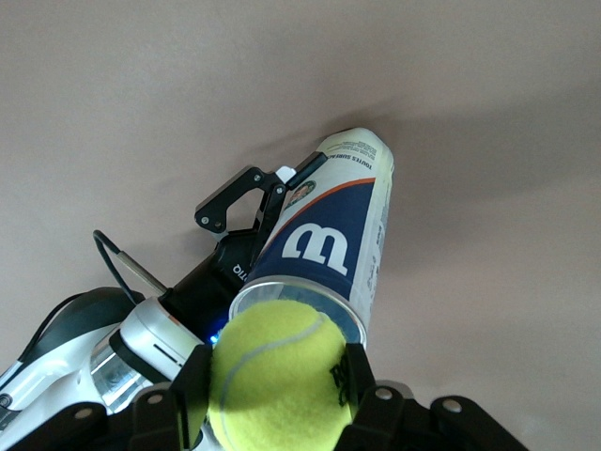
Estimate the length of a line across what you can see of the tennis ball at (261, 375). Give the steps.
Actual span ≈ 4.7 cm
Opposite edges: (211, 375), (332, 375)
Span in pixels = 332 − 211 = 121 px
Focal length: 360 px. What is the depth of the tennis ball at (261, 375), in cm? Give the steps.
Depth = focal length × actual span / span in pixels = 360 × 4.7 / 121 = 14.0 cm
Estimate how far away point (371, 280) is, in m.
0.207
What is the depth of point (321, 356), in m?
0.140
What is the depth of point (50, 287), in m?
0.667
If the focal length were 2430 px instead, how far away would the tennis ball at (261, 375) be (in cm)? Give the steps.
Depth = focal length × actual span / span in pixels = 2430 × 4.7 / 121 = 94.4 cm
